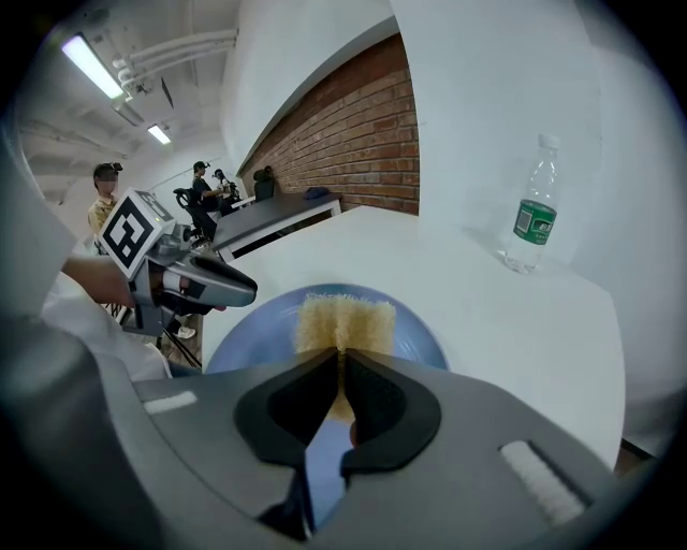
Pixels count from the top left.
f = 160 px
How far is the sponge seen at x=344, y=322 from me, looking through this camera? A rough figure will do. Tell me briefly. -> Approximately 119 millimeters.
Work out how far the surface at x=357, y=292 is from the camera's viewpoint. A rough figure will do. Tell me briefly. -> It's about 206 millimeters away.
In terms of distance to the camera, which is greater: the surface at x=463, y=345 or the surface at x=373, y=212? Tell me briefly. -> The surface at x=373, y=212 is farther.
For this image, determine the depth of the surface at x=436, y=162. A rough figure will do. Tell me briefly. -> I'd estimate 337 millimeters.
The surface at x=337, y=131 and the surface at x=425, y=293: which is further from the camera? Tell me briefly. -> The surface at x=337, y=131 is more distant.
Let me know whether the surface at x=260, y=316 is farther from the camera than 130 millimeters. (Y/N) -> Y.
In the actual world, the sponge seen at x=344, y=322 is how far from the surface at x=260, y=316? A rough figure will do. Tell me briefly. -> Around 145 millimeters, point to point.
